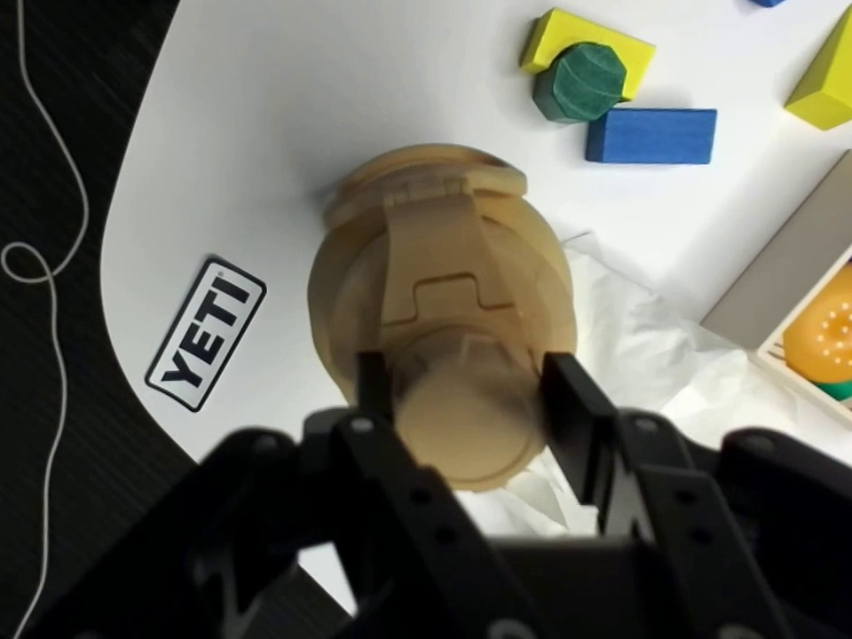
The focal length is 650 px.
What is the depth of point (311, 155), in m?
0.39
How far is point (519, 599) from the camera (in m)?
0.07
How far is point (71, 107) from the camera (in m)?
1.13
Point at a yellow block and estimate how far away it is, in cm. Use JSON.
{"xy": [832, 90], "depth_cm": 35.8}
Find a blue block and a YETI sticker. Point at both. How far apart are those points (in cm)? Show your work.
Blue block: pixel (640, 136), depth ≈ 35.8 cm
YETI sticker: pixel (225, 295), depth ≈ 42.0 cm
Offset in the image plane ≈ 25.4 cm
Depth offset = 42.0 − 35.8 = 6.2 cm
Total distance = √(offset in the image plane² + depth offset²) = √(25.4² + 6.2²) = 26.1 cm
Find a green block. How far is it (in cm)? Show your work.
Position in the image: (576, 94)
Edge pixels: (558, 57), (603, 113)
Size in the image = √((603 − 558)² + (113 − 57)²) = 72 px
Real size ≈ 3.9 cm
Distance from the camera = focal length × real size ÷ size in the image = 650 × 3.9 ÷ 72 = 35.2 cm
